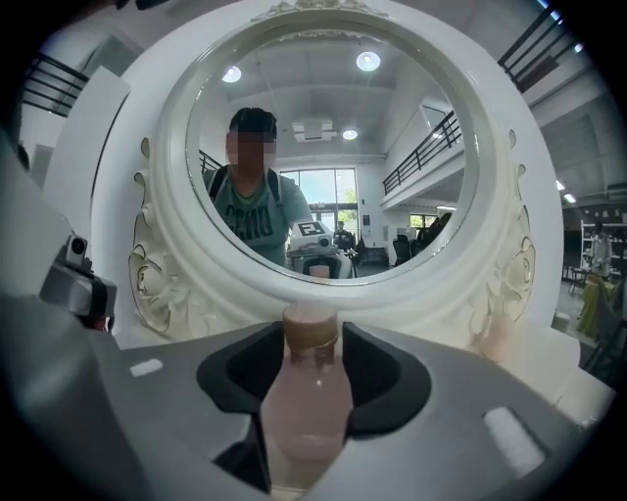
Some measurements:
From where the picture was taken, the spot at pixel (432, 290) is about 12 cm away.
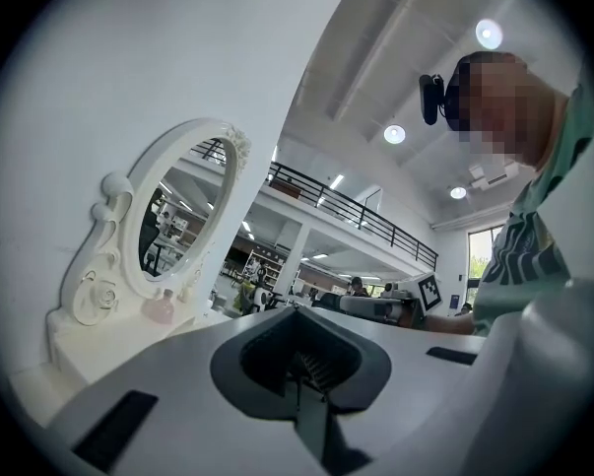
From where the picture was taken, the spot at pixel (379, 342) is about 5 cm away.
